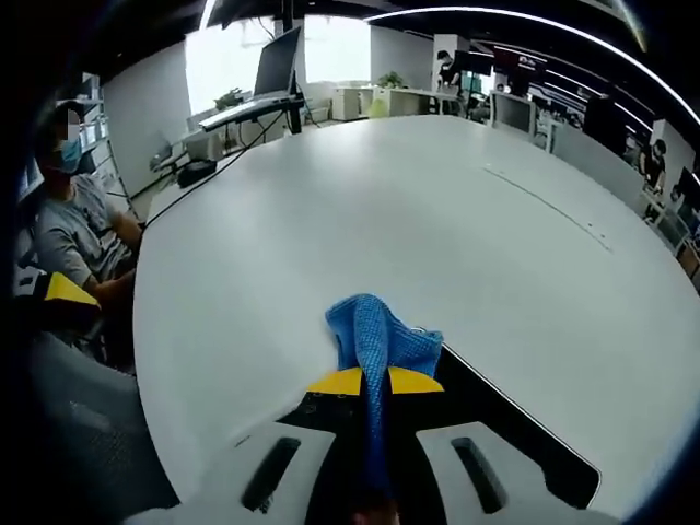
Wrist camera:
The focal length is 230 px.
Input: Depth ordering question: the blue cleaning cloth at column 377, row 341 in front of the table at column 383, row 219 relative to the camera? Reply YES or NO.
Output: YES.
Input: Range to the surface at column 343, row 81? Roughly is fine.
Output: I'd estimate 361 cm.
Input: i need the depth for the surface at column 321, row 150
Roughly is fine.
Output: That's 43 cm.
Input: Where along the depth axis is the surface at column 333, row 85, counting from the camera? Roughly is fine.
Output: Somewhere near 356 cm.
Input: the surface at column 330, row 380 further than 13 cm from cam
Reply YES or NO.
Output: NO.
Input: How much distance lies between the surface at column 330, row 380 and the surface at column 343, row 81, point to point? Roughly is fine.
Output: Straight line: 521 cm.
